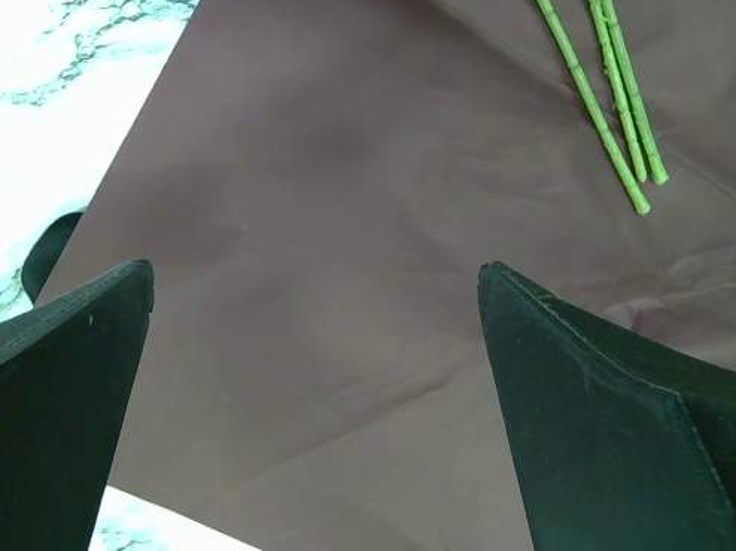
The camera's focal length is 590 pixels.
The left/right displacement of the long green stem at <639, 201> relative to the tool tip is 17 cm to the right.
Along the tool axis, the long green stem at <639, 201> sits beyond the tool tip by 12 cm.
